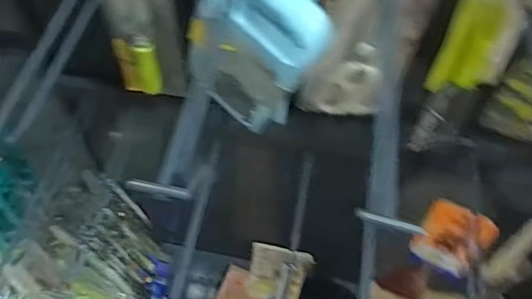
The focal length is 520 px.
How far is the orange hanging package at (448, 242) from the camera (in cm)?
75.3
